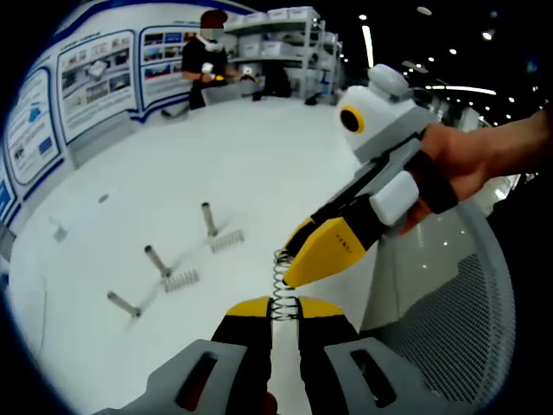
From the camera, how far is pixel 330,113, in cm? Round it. 104
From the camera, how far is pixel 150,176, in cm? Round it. 38
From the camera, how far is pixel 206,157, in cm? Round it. 46
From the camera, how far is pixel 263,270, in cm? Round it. 23
